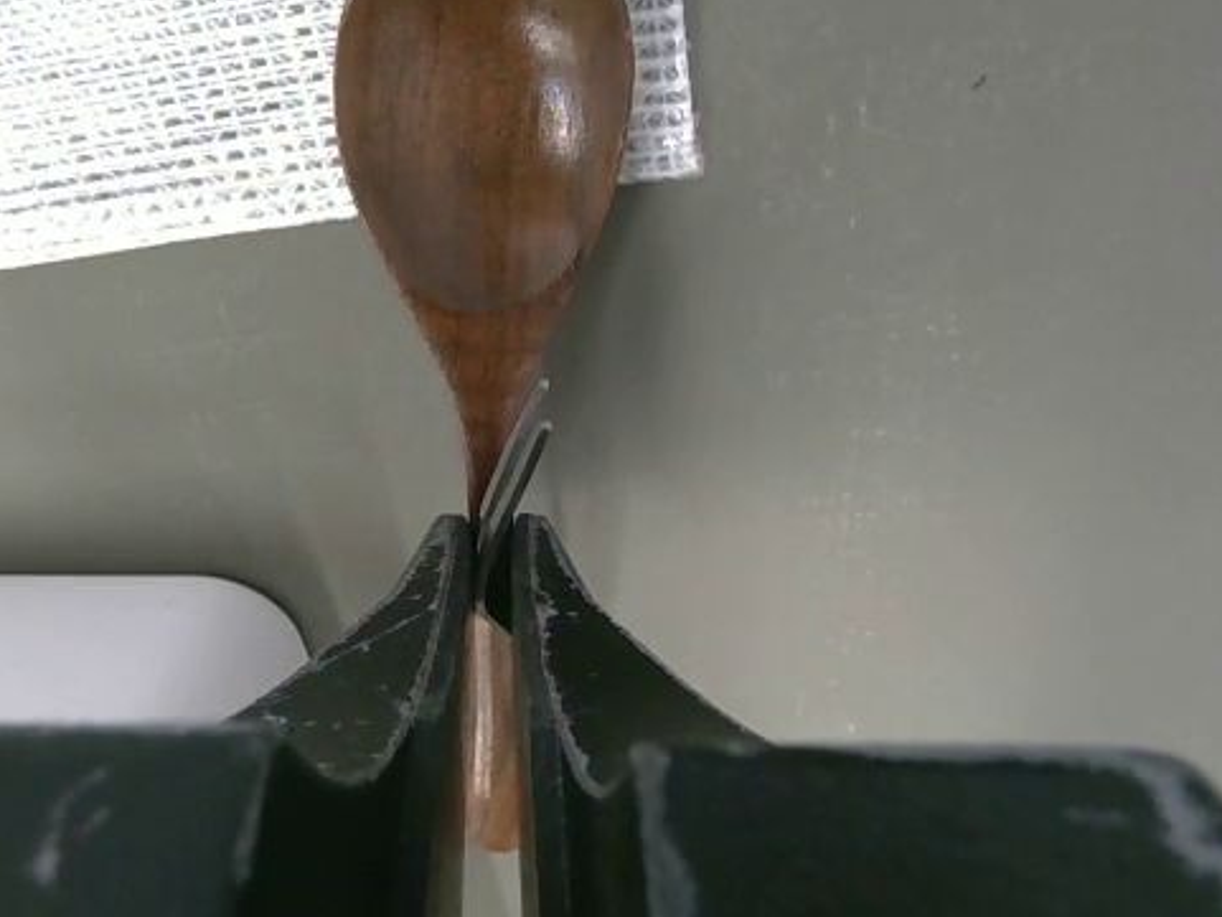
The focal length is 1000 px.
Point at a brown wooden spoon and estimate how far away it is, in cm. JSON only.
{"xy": [483, 59], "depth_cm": 10.1}
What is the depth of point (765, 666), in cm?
17.9
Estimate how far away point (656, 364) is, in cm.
14.4
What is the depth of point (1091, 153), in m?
0.119
